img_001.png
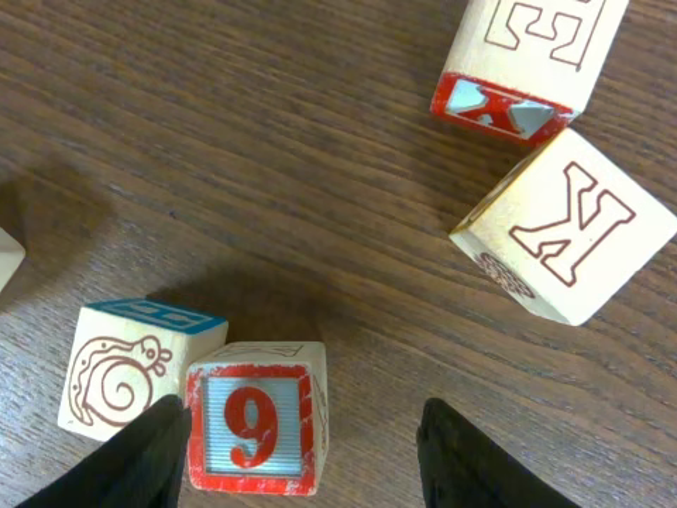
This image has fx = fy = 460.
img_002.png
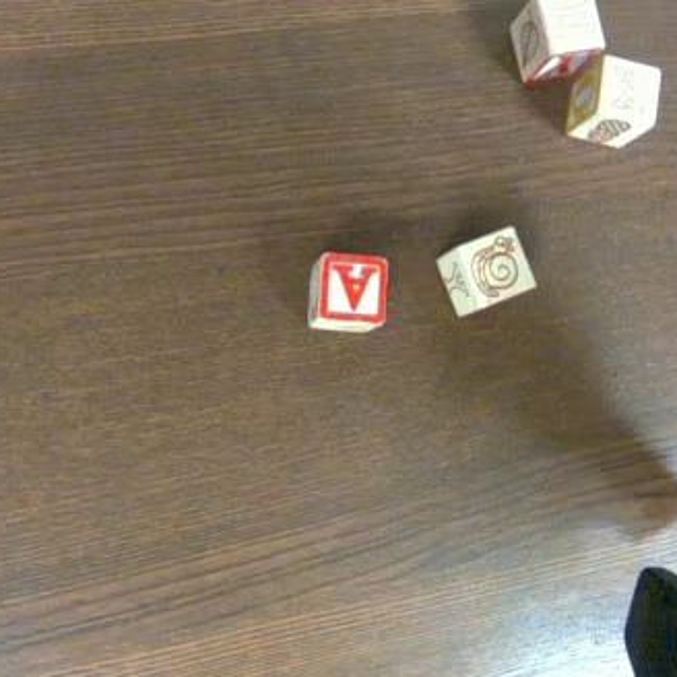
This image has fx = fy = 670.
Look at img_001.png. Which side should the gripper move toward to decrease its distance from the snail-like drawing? Left.
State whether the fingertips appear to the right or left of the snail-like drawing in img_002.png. Left.
